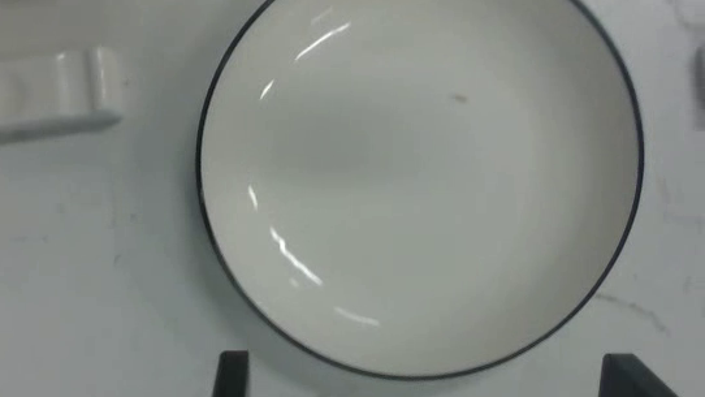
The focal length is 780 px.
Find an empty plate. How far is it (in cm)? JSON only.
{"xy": [420, 156], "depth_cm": 34.6}
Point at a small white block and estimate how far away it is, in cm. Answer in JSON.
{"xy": [40, 91], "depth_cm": 35.8}
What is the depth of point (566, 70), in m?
0.33
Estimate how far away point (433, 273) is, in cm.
34.4
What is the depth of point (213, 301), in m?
0.36
